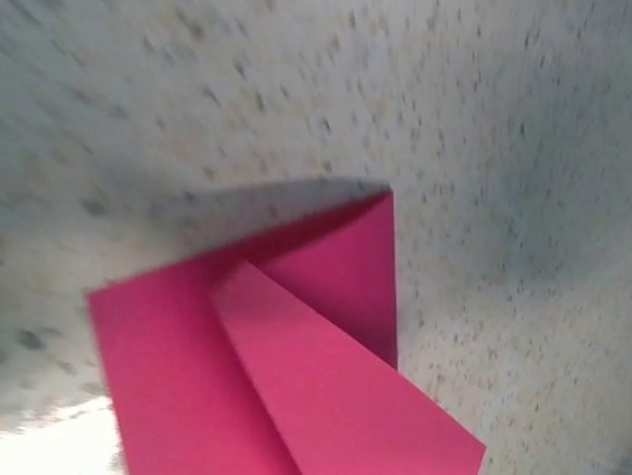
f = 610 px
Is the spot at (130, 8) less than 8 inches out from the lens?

Yes.

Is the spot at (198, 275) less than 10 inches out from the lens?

Yes.

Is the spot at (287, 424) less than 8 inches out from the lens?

Yes.

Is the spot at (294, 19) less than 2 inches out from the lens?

No.

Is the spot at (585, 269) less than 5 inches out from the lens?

No.

